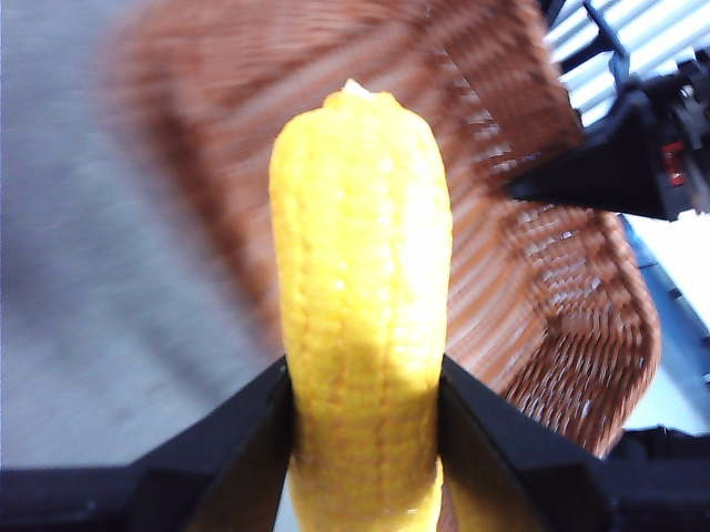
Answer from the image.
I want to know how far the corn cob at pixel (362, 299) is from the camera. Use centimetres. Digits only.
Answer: 9.9
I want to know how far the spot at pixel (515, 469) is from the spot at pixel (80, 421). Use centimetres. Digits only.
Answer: 27.9
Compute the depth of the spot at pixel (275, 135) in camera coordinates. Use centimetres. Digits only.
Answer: 25.5
